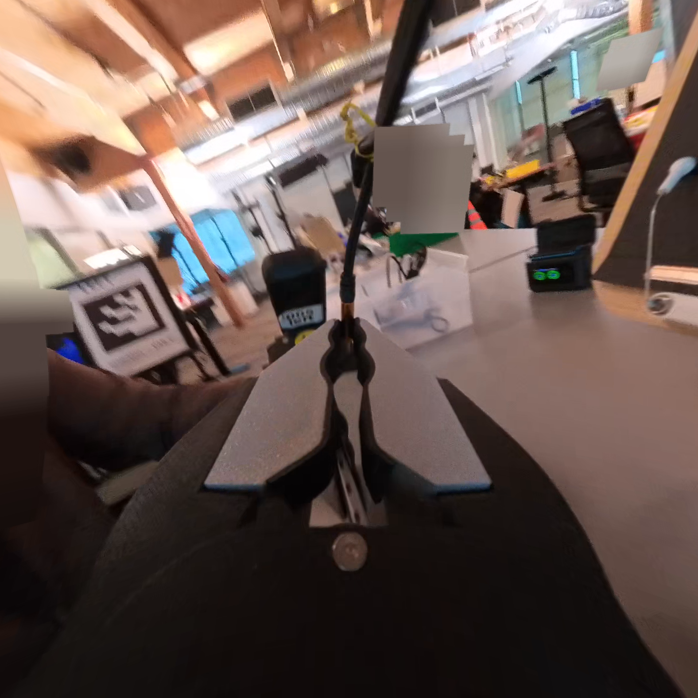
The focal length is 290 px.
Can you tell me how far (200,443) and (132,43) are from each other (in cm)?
429.5

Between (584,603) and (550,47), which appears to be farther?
(550,47)

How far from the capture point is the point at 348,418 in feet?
0.687

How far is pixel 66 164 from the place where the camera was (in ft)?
13.537

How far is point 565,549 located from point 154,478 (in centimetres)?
8.4

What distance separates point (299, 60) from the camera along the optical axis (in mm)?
4145

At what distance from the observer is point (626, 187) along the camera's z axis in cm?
21.6

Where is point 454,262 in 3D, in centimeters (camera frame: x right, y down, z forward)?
(16.1, -13.3, 44.8)

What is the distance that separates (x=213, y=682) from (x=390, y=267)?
578 mm

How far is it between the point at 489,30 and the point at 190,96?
4668mm

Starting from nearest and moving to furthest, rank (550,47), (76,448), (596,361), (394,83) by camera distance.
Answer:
(394,83), (596,361), (76,448), (550,47)

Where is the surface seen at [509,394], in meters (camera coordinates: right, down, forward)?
(0.156, 0.044, 0.287)

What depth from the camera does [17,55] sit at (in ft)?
8.734

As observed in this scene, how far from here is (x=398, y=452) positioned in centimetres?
7.1

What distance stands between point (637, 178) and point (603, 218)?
3.539 metres

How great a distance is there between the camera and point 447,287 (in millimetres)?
414

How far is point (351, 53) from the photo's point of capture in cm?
369.1

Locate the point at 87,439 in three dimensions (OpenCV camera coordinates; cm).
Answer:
(-33.7, 11.7, 37.8)

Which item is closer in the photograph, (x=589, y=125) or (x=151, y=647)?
(x=151, y=647)

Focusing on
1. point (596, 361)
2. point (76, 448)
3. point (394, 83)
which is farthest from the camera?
point (76, 448)

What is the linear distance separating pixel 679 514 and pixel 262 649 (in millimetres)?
230

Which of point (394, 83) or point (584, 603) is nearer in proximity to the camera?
point (584, 603)

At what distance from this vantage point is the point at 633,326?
30.7cm
